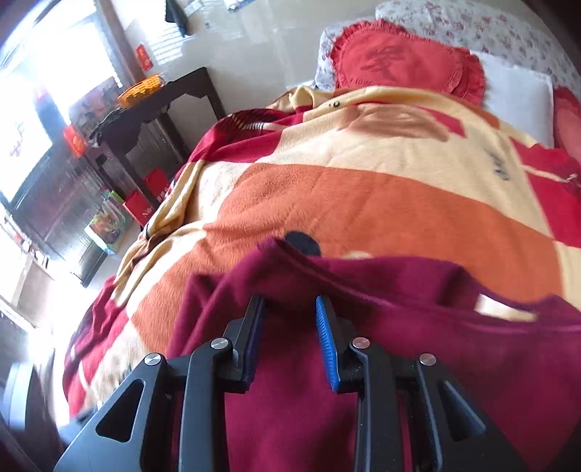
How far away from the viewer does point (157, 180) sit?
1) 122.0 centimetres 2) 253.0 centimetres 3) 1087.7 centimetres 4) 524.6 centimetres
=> 1) 122.0 centimetres
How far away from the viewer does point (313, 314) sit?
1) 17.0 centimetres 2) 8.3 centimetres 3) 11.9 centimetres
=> 3) 11.9 centimetres
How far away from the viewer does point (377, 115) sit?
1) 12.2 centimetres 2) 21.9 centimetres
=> 2) 21.9 centimetres
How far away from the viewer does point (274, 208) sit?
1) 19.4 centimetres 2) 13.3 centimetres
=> 1) 19.4 centimetres
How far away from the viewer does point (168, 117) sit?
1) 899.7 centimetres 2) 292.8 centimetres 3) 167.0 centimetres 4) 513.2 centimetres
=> 3) 167.0 centimetres
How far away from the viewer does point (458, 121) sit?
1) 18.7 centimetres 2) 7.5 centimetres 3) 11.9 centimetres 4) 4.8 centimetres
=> 1) 18.7 centimetres
